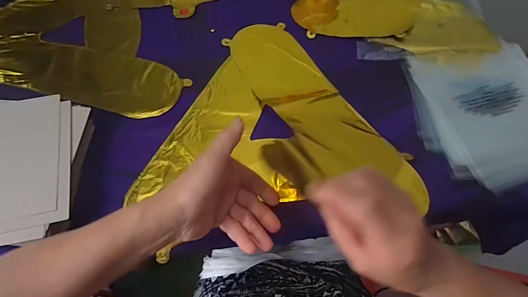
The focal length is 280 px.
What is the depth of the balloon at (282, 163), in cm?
42.4
